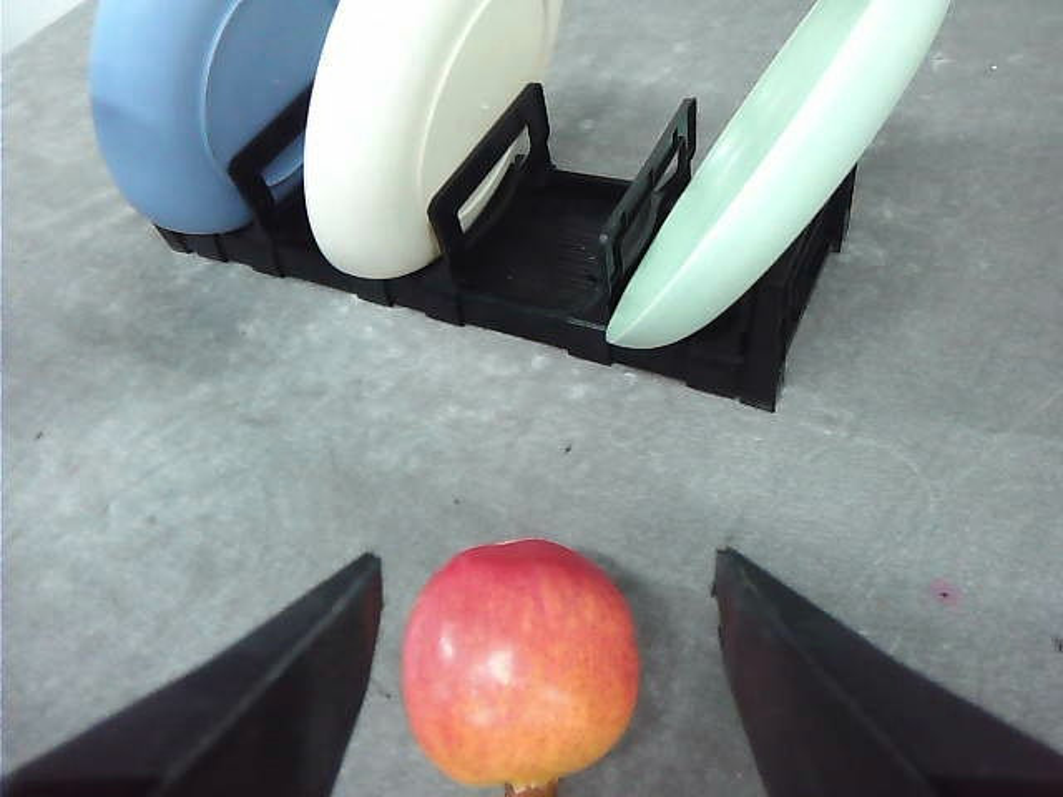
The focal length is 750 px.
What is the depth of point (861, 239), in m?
0.387
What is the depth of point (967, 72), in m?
0.453
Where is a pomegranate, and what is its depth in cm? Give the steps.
Location: (519, 660)
Edges: (402, 668), (638, 668)
Apparent size = 638 - 402 = 236 px
Physical size: about 7.5 cm
Depth = focal length * physical size / apparent size = 750 * 7.5 / 236 = 23.8 cm
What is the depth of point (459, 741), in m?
0.221
